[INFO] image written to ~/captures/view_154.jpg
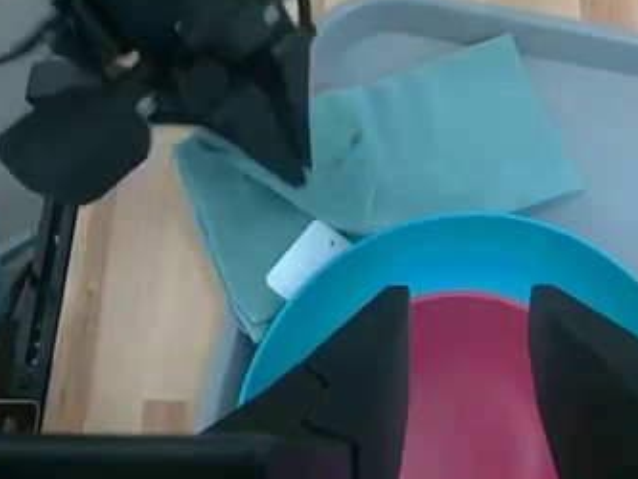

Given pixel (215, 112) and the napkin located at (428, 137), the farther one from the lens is the napkin located at (428, 137).
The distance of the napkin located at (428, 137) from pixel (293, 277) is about 119 millimeters.
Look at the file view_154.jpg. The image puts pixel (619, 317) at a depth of 335 millimeters.
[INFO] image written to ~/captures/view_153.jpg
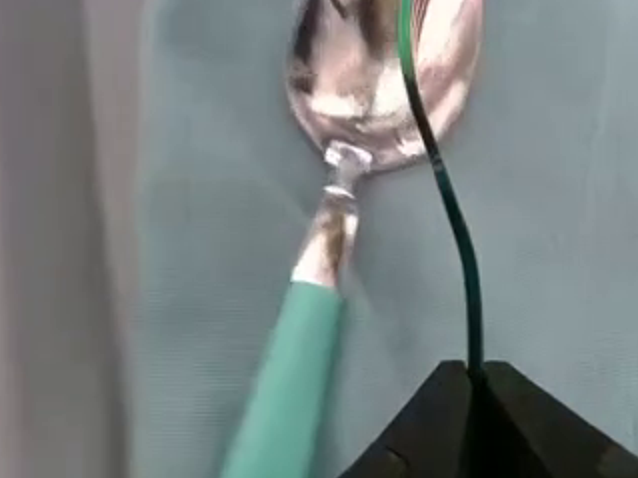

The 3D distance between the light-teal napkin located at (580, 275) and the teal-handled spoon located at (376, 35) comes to 69 millimeters.
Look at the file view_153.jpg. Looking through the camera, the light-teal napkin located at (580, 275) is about 138 millimeters away.
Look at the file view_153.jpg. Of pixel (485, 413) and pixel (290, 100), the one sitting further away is pixel (290, 100).
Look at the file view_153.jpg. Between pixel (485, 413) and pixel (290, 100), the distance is 80 millimeters.
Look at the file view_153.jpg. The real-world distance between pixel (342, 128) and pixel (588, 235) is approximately 60 millimeters.
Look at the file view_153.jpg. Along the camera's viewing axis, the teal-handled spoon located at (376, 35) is 143 millimeters out.
